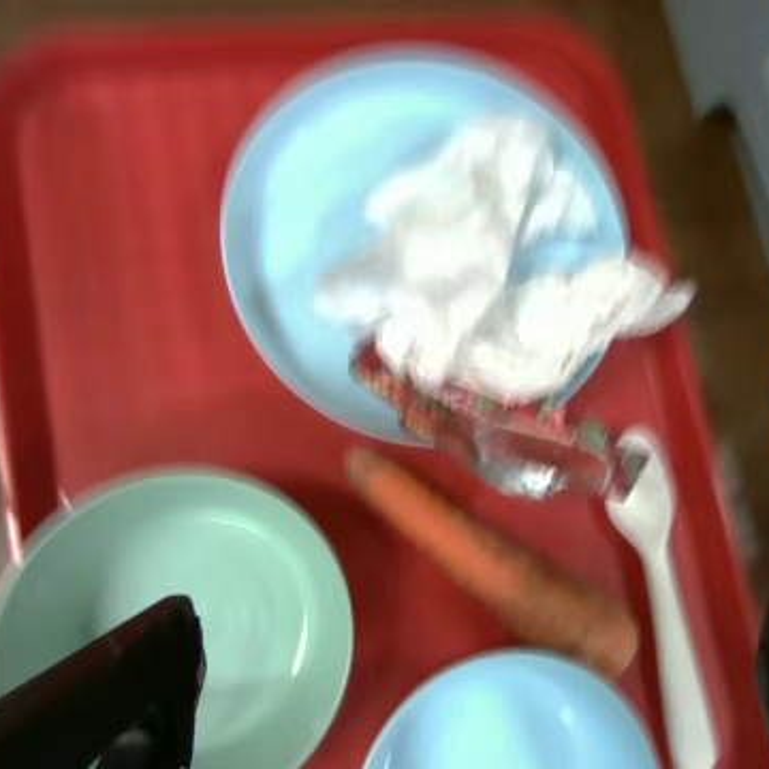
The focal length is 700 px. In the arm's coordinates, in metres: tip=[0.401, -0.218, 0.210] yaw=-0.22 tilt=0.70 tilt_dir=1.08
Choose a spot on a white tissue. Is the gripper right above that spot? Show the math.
White tissue: at (496, 338)
Where the gripper would land: (372, 564)
Error right in the image ≈ 0.046 m
Error up in the image ≈ 0.095 m
Image right, in the arm's axes = (cos(yaw), sin(yaw)) = (cos(-0.22), sin(-0.22)) = (0.976, -0.218)
Image up, in the arm's axes = (-sin(yaw), cos(yaw)) = (0.218, 0.976)
Move = error right × image right + error up × image up = 0.046 × (0.976, -0.218) + 0.095 × (0.218, 0.976) = (0.066, 0.083) m
Target = tip + move = (0.401, -0.218) + (0.066, 0.083) = (0.467, -0.135) m
Distance to move = √(0.066² + 0.083²) = 0.106 m
Lined up (within 0.02 m)? 0.106 ≥ 0.02, so no
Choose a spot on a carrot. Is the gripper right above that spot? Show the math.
Carrot: at (554, 609)
Where the gripper would land: (372, 564)
Error right in the image ≈ 0.072 m
Error up in the image ≈ -0.017 m
Image right, in the arm's axes = (cos(yaw), sin(yaw)) = (cos(-0.22), sin(-0.22)) = (0.976, -0.218)
Image up, in the arm's axes = (-sin(yaw), cos(yaw)) = (0.218, 0.976)
Move = error right × image right + error up × image up = 0.072 × (0.976, -0.218) + (-0.017) × (0.218, 0.976) = (0.067, -0.032) m
Target = tip + move = (0.401, -0.218) + (0.067, -0.032) = (0.468, -0.250) m
Distance to move = √(0.067² + (-0.032)²) = 0.074 m
Lined up (within 0.02 m)? 0.074 ≥ 0.02, so no
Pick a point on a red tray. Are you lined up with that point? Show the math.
Red tray: at (135, 385)
Where the gripper would land: (372, 564)
Error right in the image ≈ -0.103 m
Error up in the image ≈ 0.073 m
Image right, in the arm's axes = (cos(yaw), sin(yaw)) = (cos(-0.22), sin(-0.22)) = (0.976, -0.218)
Image up, in the arm's axes = (-sin(yaw), cos(yaw)) = (0.218, 0.976)
Move = error right × image right + error up × image up = -0.103 × (0.976, -0.218) + 0.073 × (0.218, 0.976) = (-0.085, 0.094) m
Target = tip + move = (0.401, -0.218) + (-0.085, 0.094) = (0.316, -0.124) m
Distance to move = √((-0.085)² + 0.094²) = 0.127 m
Lined up (within 0.02 m)? 0.127 ≥ 0.02, so no
